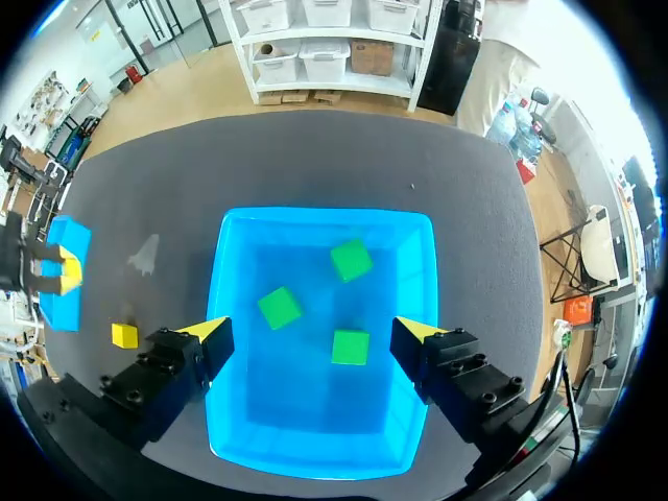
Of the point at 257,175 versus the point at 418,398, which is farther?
the point at 257,175

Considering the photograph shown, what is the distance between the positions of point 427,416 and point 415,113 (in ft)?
5.06

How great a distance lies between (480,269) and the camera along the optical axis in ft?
0.70

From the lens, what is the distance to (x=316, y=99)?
1.26 m

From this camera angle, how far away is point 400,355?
9.5 cm

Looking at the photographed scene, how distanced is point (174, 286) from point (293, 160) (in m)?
0.22

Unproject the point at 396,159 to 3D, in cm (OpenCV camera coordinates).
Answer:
(9.7, -10.9, 25.9)

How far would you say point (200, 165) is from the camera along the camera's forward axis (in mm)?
282

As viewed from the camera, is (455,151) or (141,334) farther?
(455,151)

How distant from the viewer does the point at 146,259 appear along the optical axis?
24.4 centimetres

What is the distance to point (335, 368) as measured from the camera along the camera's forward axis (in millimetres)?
194

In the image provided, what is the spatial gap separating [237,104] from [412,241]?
173.2cm

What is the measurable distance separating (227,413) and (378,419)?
0.504 feet

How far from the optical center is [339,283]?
0.22 metres

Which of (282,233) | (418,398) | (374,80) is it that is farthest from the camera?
(374,80)

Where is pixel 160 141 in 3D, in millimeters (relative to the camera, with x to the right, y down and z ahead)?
(-321, -205, 319)

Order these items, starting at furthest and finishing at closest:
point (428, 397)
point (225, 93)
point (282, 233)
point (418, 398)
point (225, 93) → point (282, 233) → point (418, 398) → point (428, 397)

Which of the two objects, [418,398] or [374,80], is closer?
[418,398]

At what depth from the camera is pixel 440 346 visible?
68 mm

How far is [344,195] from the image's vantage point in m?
0.25

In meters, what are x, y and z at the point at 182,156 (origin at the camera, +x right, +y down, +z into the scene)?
(-0.232, -0.147, 0.294)

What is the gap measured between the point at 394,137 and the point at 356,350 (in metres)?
0.27
